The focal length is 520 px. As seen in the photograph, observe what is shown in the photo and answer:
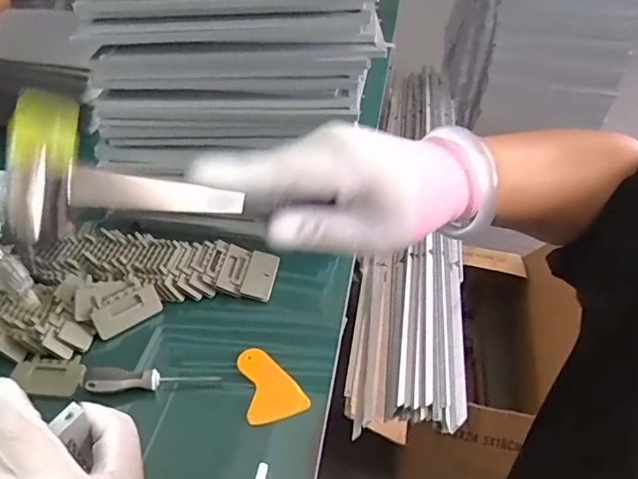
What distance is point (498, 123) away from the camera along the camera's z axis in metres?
1.557

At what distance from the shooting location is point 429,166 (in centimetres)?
31.4

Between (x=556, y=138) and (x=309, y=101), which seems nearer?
(x=556, y=138)

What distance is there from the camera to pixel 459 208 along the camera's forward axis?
12.48 inches

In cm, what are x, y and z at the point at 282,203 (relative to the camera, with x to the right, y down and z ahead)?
(-2.0, -2.0, 28.2)

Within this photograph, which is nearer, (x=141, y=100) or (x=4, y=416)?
(x=4, y=416)

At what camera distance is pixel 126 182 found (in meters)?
0.718

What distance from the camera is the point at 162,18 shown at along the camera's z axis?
0.585 metres

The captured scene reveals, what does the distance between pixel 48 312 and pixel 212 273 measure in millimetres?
211

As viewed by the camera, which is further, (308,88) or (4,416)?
(308,88)

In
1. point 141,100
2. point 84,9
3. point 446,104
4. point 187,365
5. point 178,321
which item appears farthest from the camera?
point 446,104

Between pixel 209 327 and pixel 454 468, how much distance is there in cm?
50.3

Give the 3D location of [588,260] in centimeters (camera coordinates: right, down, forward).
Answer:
(19.7, 1.5, 38.6)

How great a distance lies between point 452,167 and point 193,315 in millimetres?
700

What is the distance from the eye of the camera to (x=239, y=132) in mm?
661

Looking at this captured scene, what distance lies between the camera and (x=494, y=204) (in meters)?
0.336

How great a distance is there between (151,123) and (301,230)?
1.491 ft

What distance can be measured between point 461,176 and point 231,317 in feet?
2.188

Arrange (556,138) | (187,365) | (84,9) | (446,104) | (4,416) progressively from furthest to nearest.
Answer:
1. (446,104)
2. (187,365)
3. (84,9)
4. (556,138)
5. (4,416)

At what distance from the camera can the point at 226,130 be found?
2.168ft

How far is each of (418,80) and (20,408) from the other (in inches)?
61.95

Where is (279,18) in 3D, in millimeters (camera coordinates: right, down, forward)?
(-45, -252, 581)

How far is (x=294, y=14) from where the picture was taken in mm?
576
